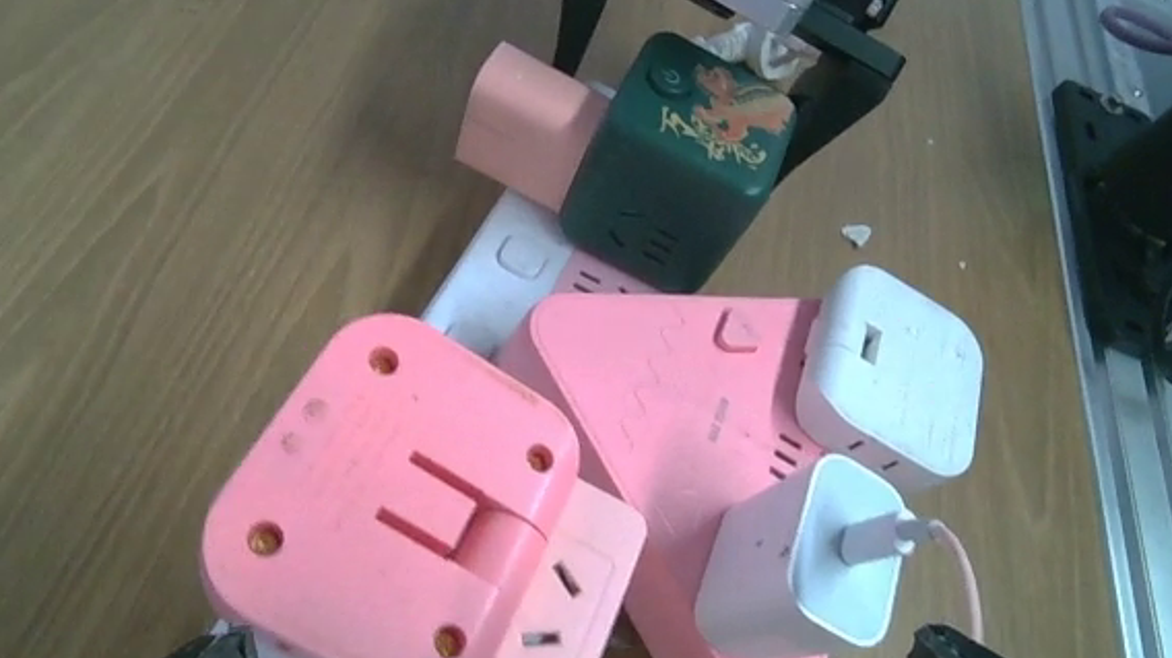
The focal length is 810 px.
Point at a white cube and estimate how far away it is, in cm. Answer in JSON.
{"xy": [892, 374], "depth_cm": 25.0}
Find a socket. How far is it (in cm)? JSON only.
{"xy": [510, 271], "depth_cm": 27.3}
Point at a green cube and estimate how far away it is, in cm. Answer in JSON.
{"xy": [675, 157], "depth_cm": 24.2}
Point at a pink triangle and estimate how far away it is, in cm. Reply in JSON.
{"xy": [663, 403], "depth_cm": 23.5}
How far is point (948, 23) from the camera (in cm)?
50.9
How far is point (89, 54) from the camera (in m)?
0.31
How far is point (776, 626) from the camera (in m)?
0.19
